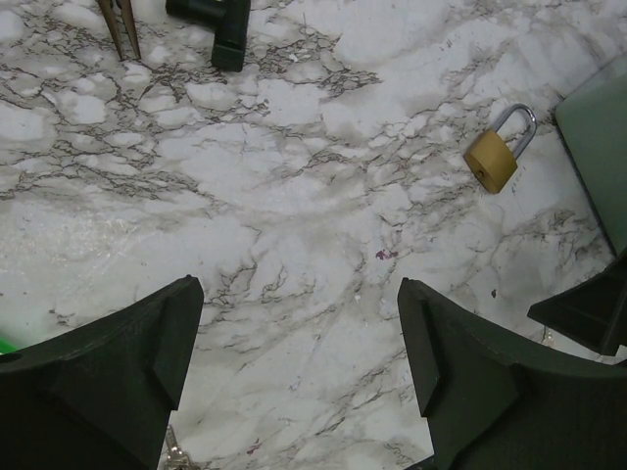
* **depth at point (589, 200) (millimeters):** 493
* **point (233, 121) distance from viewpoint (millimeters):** 318
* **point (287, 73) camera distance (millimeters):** 338
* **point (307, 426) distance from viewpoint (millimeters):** 332
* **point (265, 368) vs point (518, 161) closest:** point (265, 368)
